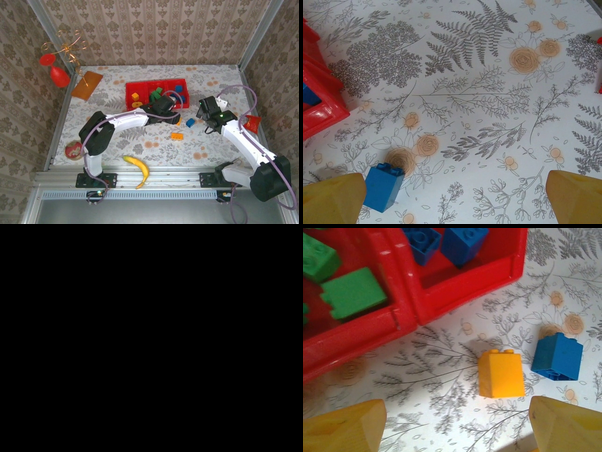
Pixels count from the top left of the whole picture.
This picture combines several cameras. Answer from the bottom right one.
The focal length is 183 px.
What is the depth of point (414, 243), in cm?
17.8
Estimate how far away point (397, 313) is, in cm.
13.8
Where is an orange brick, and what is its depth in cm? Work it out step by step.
Location: (500, 373)
Edge pixels: (499, 351), (502, 398)
Span in pixels = √((502 - 499)² + (398 - 351)²) = 47 px
Actual span ≈ 4.0 cm
Distance from the camera = focal length × actual span / span in pixels = 183 × 4.0 / 47 = 15.6 cm
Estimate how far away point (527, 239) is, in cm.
24.4
